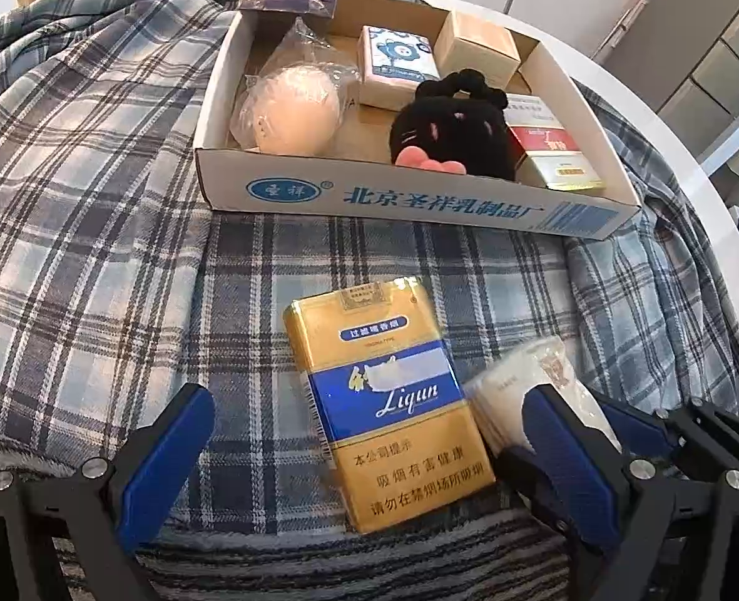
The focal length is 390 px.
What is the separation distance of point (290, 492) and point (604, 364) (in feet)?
0.524

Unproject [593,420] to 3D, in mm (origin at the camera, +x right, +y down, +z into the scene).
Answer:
(96, 53, 140)

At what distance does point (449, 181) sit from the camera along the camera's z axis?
0.154 metres

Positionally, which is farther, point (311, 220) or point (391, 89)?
point (391, 89)

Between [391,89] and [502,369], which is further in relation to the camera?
[391,89]

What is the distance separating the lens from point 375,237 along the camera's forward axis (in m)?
0.180

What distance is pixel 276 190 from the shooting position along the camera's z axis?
151mm

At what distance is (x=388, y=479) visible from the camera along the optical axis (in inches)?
4.62

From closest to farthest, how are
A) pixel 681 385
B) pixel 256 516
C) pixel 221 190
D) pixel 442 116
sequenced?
pixel 256 516
pixel 221 190
pixel 442 116
pixel 681 385

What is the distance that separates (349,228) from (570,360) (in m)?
0.132

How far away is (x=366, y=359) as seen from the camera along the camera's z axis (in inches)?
5.23

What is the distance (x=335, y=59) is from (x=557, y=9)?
1.641 metres

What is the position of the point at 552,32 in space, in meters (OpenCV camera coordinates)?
(0.800, -1.140, 1.224)

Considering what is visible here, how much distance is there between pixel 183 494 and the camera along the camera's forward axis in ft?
0.375

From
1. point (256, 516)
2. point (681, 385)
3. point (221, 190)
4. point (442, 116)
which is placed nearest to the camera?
point (256, 516)

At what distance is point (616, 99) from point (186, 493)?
57.1cm

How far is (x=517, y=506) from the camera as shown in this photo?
0.127 m

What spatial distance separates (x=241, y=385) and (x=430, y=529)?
0.087 meters

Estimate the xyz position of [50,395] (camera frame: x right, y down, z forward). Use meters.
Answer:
(-0.127, 0.041, 0.111)

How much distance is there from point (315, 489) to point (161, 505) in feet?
0.219

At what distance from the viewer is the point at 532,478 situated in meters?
0.121

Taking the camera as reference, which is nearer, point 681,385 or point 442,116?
point 442,116

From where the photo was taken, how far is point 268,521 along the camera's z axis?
0.389ft
